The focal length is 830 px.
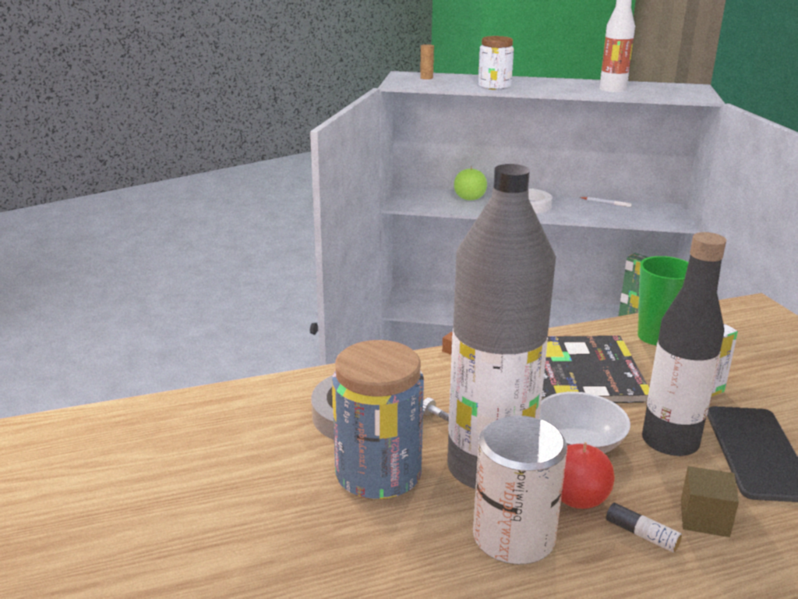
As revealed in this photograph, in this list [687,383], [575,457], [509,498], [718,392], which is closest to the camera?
[509,498]

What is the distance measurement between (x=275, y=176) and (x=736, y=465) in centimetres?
343.7

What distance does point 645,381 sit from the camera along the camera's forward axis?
98.8cm

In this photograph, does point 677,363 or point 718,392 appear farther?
point 718,392

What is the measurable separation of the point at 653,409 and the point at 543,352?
173 mm

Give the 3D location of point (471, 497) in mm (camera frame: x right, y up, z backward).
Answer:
(70, -190, -801)

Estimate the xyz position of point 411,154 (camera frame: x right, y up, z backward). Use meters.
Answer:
(0.031, 0.371, -2.128)

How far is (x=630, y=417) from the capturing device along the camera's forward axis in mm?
921

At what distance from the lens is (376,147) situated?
1.924 meters

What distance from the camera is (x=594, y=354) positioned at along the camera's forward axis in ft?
3.345

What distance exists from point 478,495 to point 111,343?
6.985 ft

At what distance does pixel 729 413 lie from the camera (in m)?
0.915

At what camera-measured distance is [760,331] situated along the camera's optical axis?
1.096 meters

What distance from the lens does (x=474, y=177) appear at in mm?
2039

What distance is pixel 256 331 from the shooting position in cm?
269.4

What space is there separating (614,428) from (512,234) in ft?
0.953

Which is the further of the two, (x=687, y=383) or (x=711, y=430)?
(x=711, y=430)
